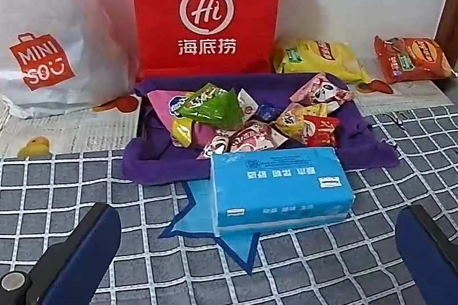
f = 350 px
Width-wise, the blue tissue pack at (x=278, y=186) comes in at 93 millimetres.
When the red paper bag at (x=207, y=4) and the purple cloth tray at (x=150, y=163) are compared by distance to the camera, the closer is the purple cloth tray.
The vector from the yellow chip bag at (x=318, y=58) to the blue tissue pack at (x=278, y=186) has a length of 348 millimetres.
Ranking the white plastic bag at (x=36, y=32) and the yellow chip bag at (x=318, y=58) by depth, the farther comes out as the yellow chip bag.
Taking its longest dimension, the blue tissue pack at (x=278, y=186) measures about 155 millimetres.
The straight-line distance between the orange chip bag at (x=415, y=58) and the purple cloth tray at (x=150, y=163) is 587 millimetres.
